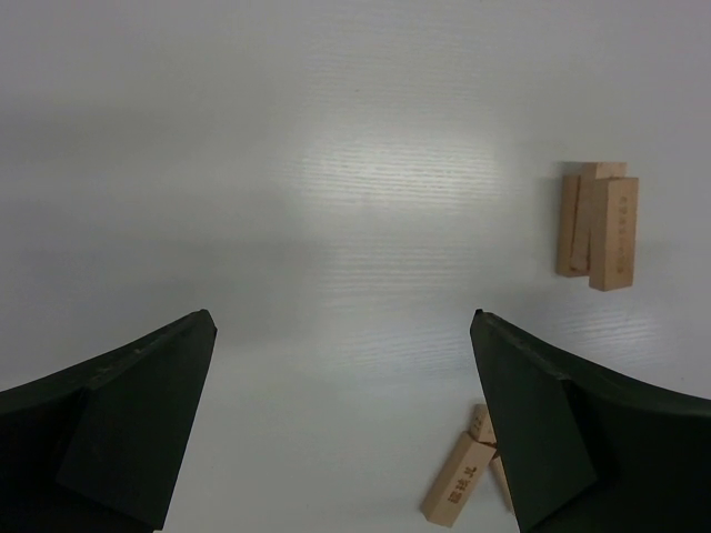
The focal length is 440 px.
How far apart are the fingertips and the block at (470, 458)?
~0.241m
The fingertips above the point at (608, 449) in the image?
yes
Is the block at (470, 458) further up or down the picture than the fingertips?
down
